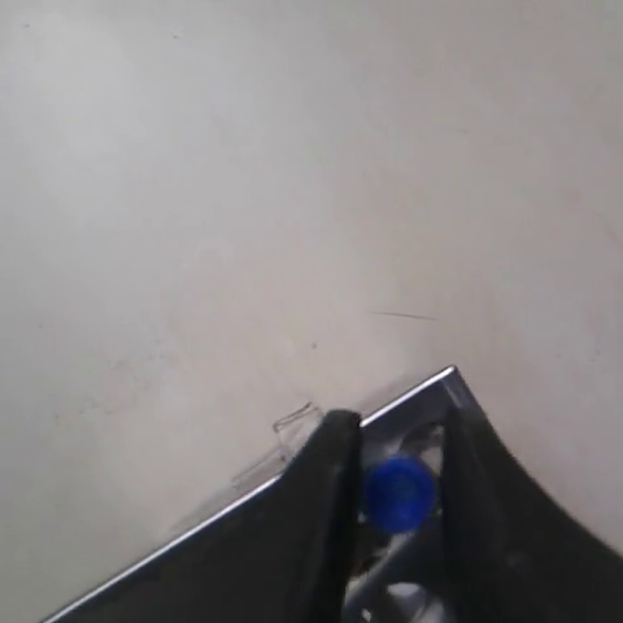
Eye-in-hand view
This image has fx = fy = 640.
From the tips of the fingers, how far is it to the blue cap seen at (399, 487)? The gap is 0.006m.
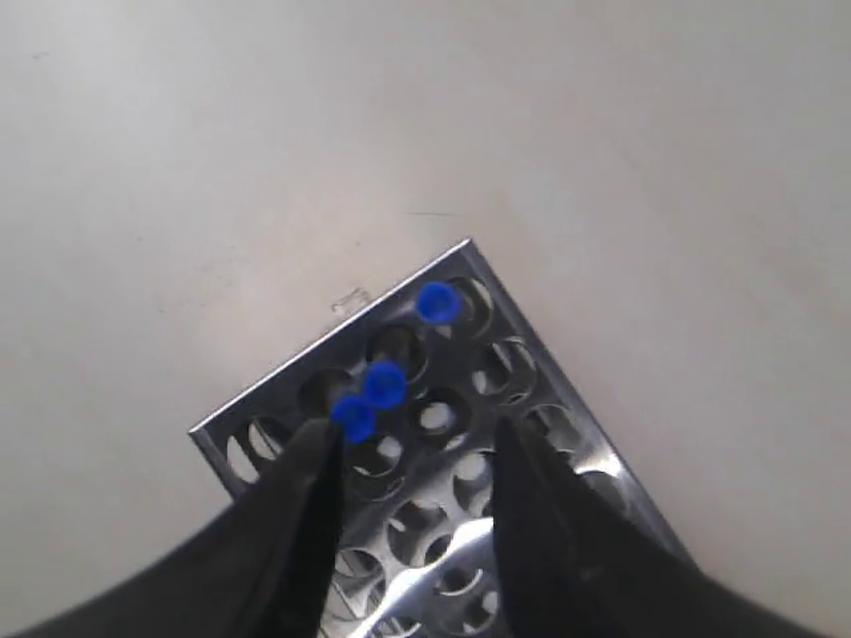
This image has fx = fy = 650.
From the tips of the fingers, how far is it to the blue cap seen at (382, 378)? The gap is 0.059m.
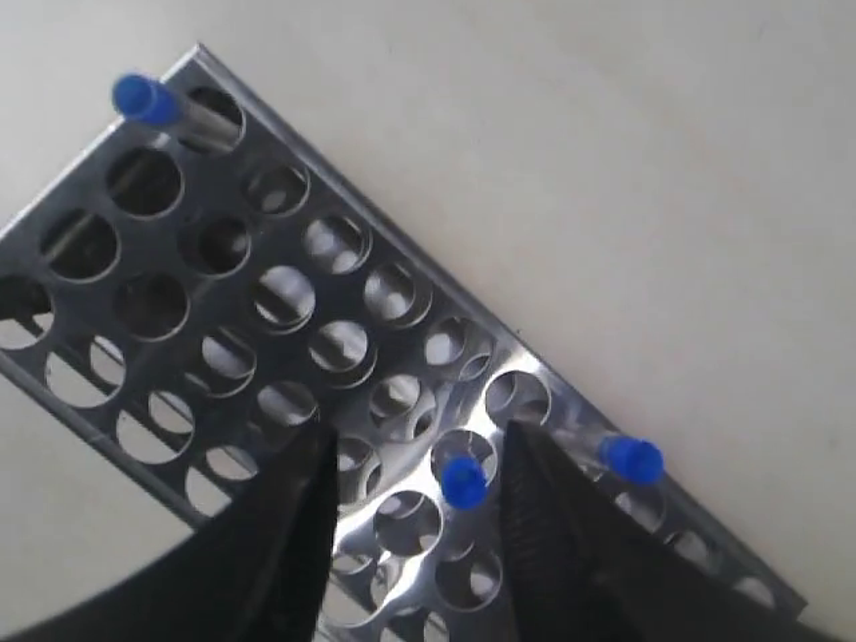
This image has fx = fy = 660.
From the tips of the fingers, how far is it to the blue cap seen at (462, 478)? The gap is 0.064m.
